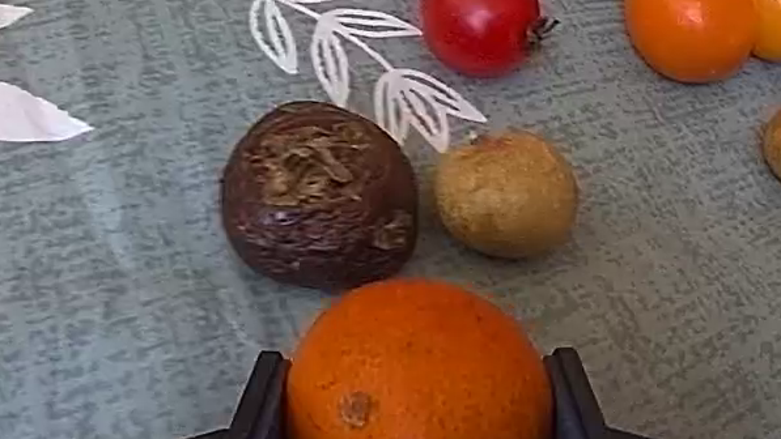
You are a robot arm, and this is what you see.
Would a finger opening of 1.9cm be wide enough for the dark wrinkled fruit at 319,192?
(A) Yes
(B) No

B

Which direction, right or left, gets the red fruit at 479,15 over to the dark wrinkled fruit at 319,192?
(A) right
(B) left

B

With respect to the picture, does the dark wrinkled fruit at 319,192 head down or up to reach the red fruit at 479,15?
(A) up
(B) down

A

